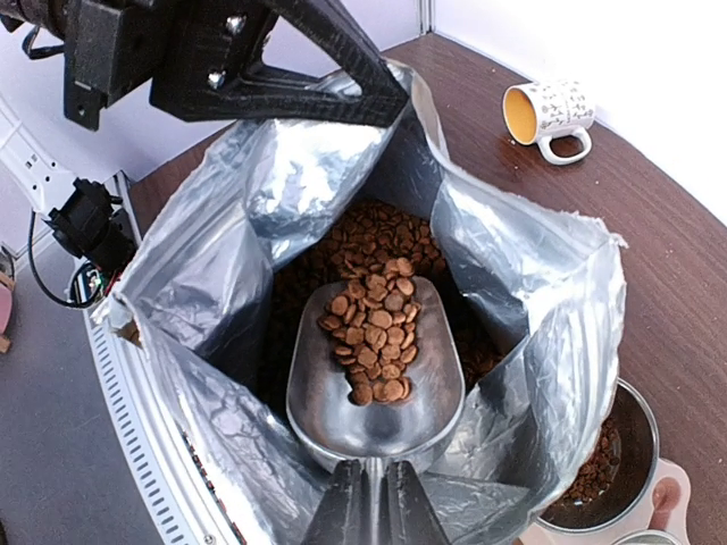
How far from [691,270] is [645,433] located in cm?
27.2

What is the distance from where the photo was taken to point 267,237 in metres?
0.159

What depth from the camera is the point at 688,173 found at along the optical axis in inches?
17.93

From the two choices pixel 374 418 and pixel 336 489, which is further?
pixel 374 418

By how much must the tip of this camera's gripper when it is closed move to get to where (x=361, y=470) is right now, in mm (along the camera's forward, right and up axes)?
(-9, -3, 7)

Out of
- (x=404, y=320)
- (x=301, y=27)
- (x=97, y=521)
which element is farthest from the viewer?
(x=97, y=521)

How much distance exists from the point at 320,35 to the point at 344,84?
0.026m

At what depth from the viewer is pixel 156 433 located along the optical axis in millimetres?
355

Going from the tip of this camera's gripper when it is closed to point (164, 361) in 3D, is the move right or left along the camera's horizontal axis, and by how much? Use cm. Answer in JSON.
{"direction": "left", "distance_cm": 6.0}

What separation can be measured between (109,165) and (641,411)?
82.8 cm

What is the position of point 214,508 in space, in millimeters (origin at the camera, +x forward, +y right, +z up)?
(313, -155, -238)

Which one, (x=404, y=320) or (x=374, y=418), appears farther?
(x=404, y=320)

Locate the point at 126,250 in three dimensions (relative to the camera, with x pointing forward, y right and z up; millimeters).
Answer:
(469, -342, 27)

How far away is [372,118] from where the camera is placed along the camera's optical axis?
12.7 centimetres

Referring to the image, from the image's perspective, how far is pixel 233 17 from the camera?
0.304 ft

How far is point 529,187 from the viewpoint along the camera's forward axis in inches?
18.82

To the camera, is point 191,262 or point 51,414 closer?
point 191,262

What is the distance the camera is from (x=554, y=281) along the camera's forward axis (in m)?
0.114

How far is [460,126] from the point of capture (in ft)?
1.817

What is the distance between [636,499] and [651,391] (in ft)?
0.473

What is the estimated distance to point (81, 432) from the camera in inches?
13.96

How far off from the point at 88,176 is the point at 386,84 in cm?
68.6

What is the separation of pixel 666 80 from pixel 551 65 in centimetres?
22.2

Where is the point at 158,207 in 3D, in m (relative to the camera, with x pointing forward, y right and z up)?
(0.535, -0.328, 0.097)

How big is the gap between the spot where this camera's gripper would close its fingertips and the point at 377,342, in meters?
0.059

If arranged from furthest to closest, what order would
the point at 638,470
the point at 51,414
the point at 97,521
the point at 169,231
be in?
the point at 51,414
the point at 97,521
the point at 638,470
the point at 169,231

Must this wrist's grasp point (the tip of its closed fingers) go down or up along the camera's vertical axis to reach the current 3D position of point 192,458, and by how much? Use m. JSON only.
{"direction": "down", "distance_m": 0.143}
